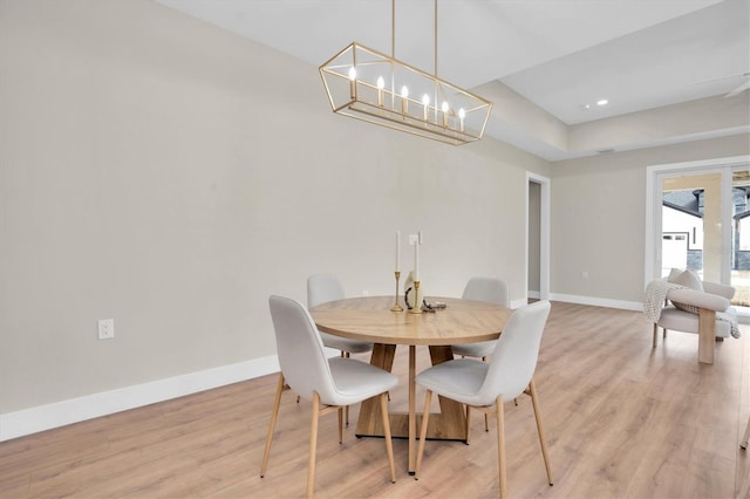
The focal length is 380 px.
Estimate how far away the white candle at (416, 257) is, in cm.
205.4
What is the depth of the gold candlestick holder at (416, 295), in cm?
209.2
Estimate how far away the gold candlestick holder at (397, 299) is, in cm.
212.9
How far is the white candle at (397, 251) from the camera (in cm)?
218.0
